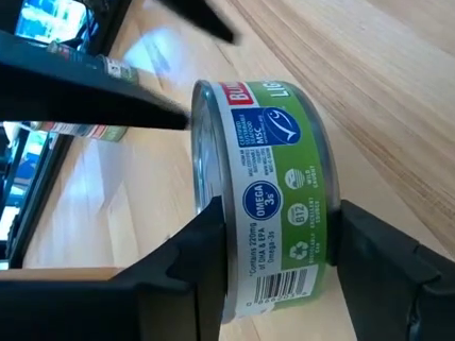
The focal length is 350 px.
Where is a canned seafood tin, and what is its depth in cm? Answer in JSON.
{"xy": [263, 158], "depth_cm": 9.3}
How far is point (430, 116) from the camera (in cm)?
11.9
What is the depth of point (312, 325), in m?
0.139
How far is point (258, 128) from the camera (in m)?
0.097
